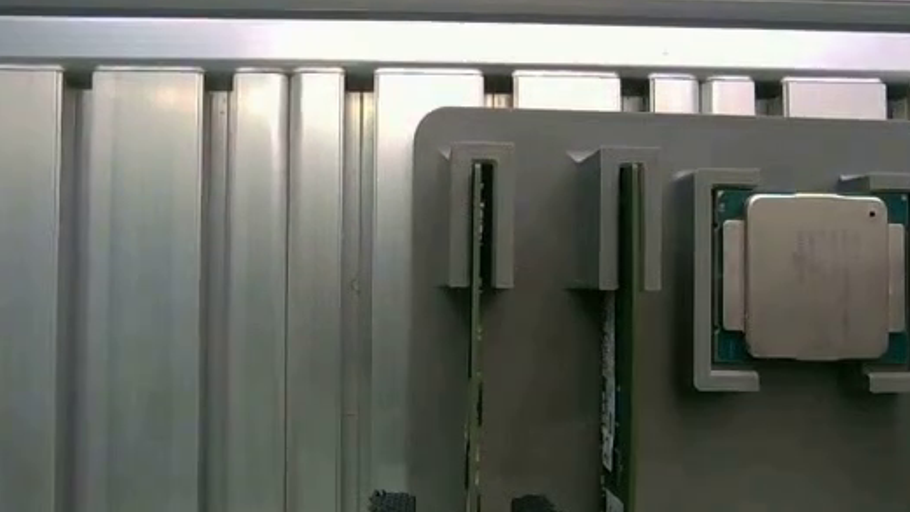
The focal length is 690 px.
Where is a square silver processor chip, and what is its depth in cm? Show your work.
Location: (818, 247)
Opposite edges: (817, 194), (817, 360)
Apparent size = 360 - 194 = 166 px
True size ~ 4.3 cm
Distance from the camera = focal length * true size / apparent size = 690 * 4.3 / 166 = 17.9 cm
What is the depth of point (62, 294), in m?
0.192
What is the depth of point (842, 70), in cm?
20.2
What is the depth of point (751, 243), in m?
0.177
